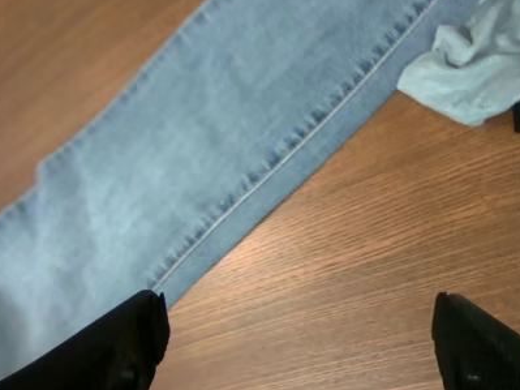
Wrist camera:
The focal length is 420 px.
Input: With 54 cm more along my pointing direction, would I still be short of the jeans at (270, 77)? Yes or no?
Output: No.
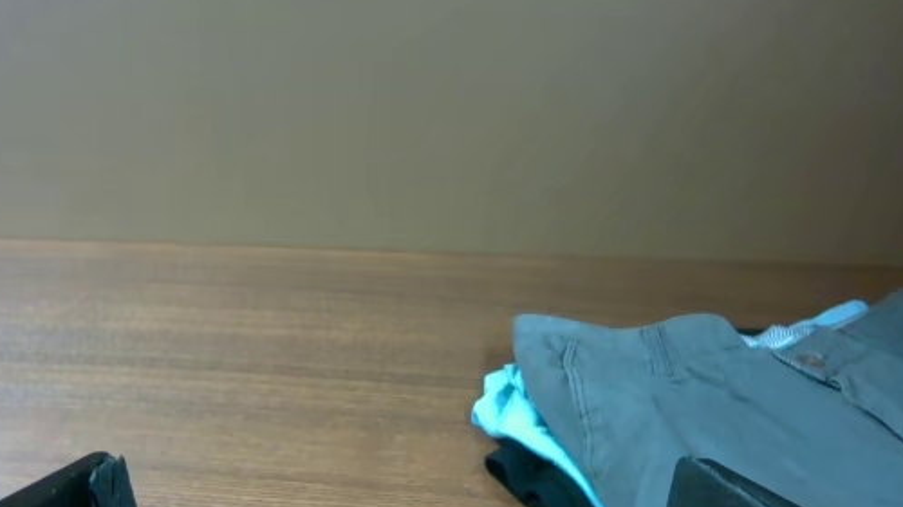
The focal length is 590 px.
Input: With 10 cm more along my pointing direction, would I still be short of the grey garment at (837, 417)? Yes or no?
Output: Yes.
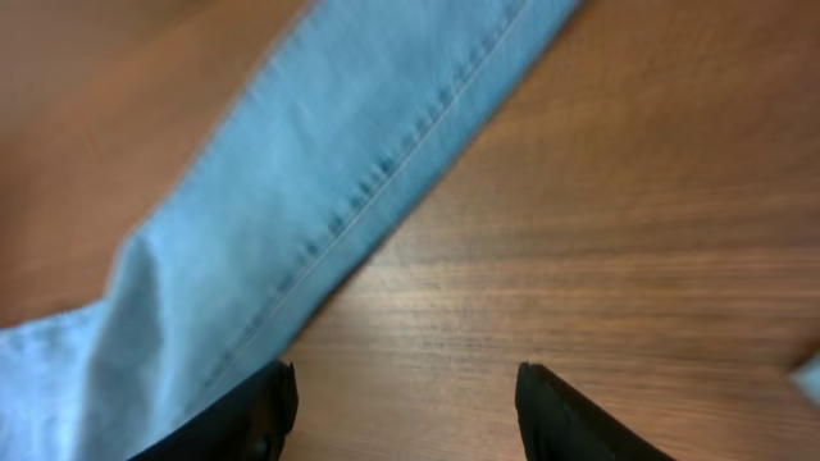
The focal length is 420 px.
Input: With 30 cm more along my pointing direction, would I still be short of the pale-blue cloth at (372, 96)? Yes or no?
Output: No.
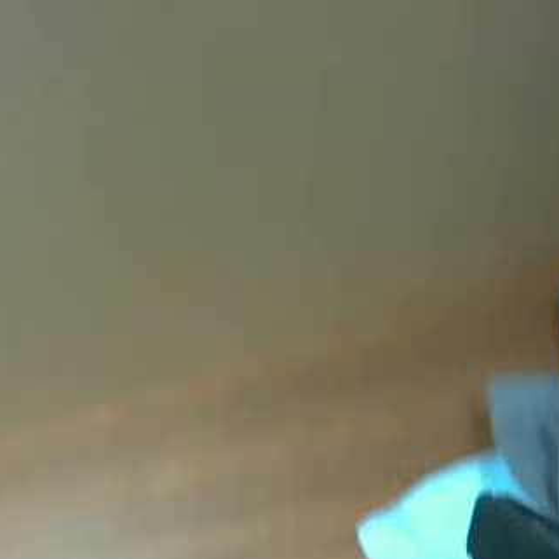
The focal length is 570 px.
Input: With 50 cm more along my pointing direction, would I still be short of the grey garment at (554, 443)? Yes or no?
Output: No.
